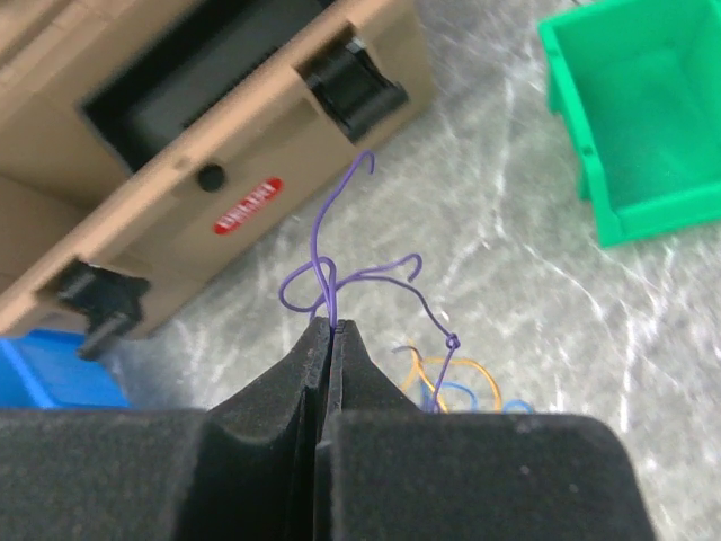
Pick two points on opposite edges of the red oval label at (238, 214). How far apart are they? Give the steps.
Physical span ≈ 7.9 cm
Edge pixels: (216, 234), (280, 180)
Apparent span = √((280 - 216)² + (234 - 180)²) = 84 px
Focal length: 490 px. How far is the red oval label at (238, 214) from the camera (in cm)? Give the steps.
Distance from the camera = focal length × physical span / apparent span = 490 × 7.9 / 84 = 46.1 cm
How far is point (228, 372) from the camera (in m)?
0.485
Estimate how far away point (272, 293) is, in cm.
49.4
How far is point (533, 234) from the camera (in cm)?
41.7
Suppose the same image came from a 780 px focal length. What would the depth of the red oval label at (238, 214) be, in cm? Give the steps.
Distance from the camera = focal length × physical span / apparent span = 780 × 7.9 / 84 = 73.4 cm
